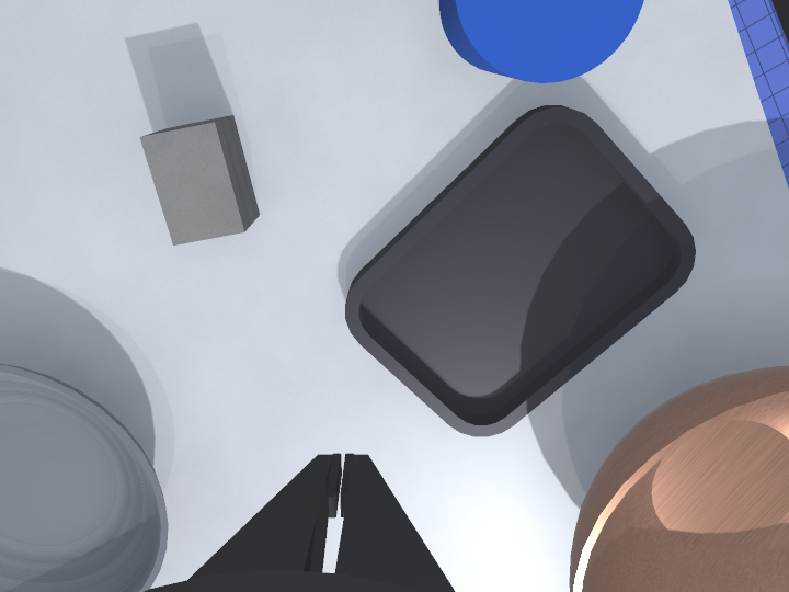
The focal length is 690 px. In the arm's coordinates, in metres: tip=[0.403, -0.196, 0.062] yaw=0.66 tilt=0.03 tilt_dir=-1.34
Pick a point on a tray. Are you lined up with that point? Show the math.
Tray: at (519, 272)
Where the gripper would land: (374, 253)
Gap right in the image ≈ 0.059 m
Gap up in the image ≈ -0.006 m
Image right, in the arm's axes = (cos(yaw), sin(yaw)) = (cos(0.66), sin(0.66)) = (0.790, 0.613)
Image up, in the arm's axes = (-sin(yaw), cos(yaw)) = (-0.613, 0.790)
Move = gap right * image right + gap up * image up = 0.059 * (0.790, 0.613) + (-0.006) * (-0.613, 0.790) = (0.050, 0.031) m
Target = tip + move = (0.403, -0.196) + (0.050, 0.031) = (0.453, -0.165) m
Length of the move = sqrt(0.050^2 + 0.031^2) = 0.059 m
Lined up (within 0.02 m)? 0.059 >= 0.02, so no
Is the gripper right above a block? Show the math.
Block: at (202, 180)
Where the gripper would land: (374, 253)
Gap right in the image ≈ -0.058 m
Gap up in the image ≈ 0.034 m
Image right, in the arm's axes = (cos(yaw), sin(yaw)) = (cos(0.66), sin(0.66)) = (0.790, 0.613)
Image up, in the arm's axes = (-sin(yaw), cos(yaw)) = (-0.613, 0.790)
Move = gap right * image right + gap up * image up = -0.058 * (0.790, 0.613) + 0.034 * (-0.613, 0.790) = (-0.067, -0.009) m
Target = tip + move = (0.403, -0.196) + (-0.067, -0.009) = (0.336, -0.205) m
Length of the move = sqrt((-0.067)^2 + (-0.009)^2) = 0.068 m
Lined up (within 0.02 m)? 0.068 >= 0.02, so no
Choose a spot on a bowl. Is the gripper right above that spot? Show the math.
Bowl: at (73, 493)
Where the gripper would land: (374, 253)
Gap right in the image ≈ -0.136 m
Gap up in the image ≈ -0.112 m
Image right, in the arm's axes = (cos(yaw), sin(yaw)) = (cos(0.66), sin(0.66)) = (0.790, 0.613)
Image up, in the arm's axes = (-sin(yaw), cos(yaw)) = (-0.613, 0.790)
Move = gap right * image right + gap up * image up = -0.136 * (0.790, 0.613) + (-0.112) * (-0.613, 0.790) = (-0.039, -0.172) m
Target = tip + move = (0.403, -0.196) + (-0.039, -0.172) = (0.364, -0.368) m
Length of the move = sqrt((-0.039)^2 + (-0.172)^2) = 0.176 m
Lined up (within 0.02 m)? 0.176 >= 0.02, so no
